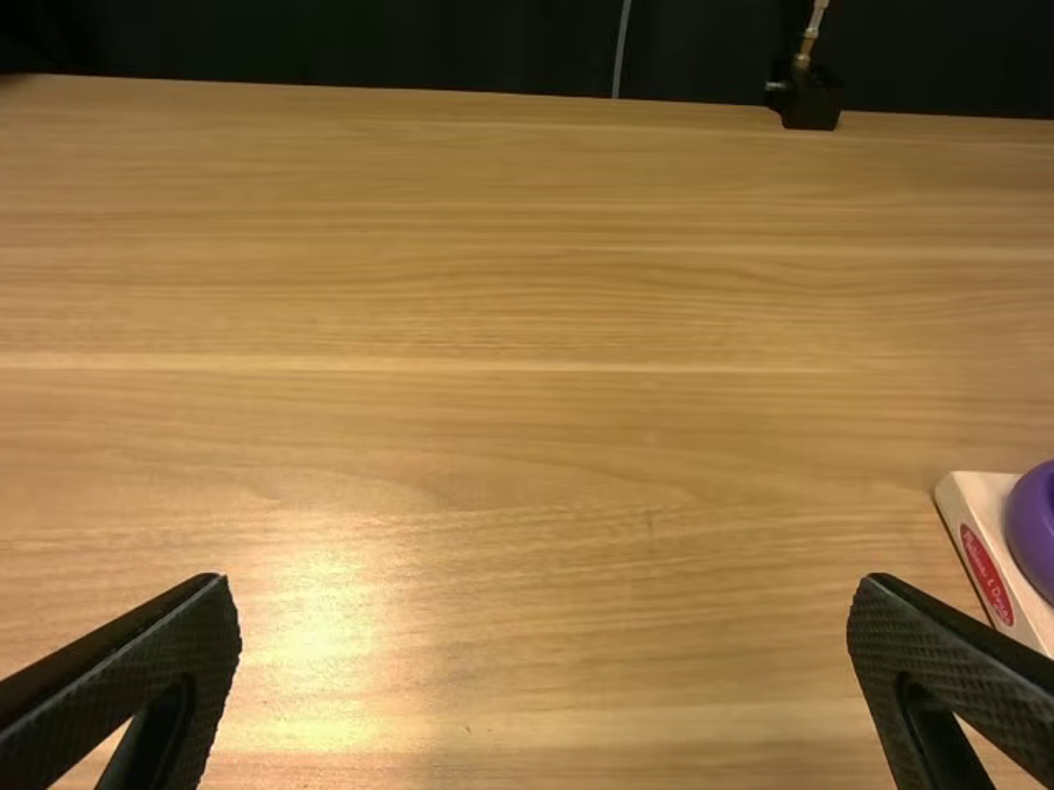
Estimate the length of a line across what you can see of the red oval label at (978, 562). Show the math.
True size ≈ 3.8 cm
Opposite edges: (960, 525), (1010, 625)
Size in pixels = √((1010 − 960)² + (625 − 525)²) = 112 px
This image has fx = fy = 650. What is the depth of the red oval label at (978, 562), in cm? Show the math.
Depth = focal length × true size / size in pixels = 650 × 3.8 / 112 = 22.1 cm
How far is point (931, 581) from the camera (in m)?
0.238
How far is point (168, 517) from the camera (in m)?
0.238
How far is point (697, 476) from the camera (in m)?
0.268
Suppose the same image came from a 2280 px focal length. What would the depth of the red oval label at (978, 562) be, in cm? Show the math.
Depth = focal length × true size / size in pixels = 2280 × 3.8 / 112 = 77.4 cm
